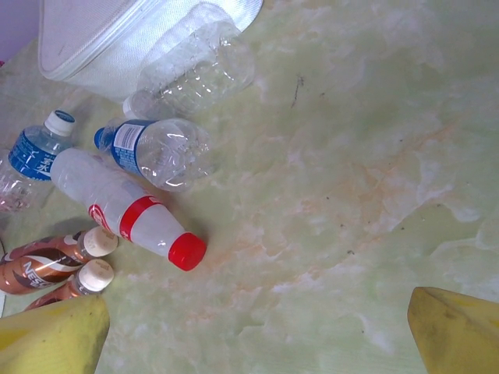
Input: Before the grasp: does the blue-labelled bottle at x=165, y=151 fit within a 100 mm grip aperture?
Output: Yes
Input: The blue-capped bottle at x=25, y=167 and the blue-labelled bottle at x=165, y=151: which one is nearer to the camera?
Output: That would be the blue-labelled bottle.
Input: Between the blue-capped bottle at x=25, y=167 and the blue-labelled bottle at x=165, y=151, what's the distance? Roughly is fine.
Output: approx 256 mm
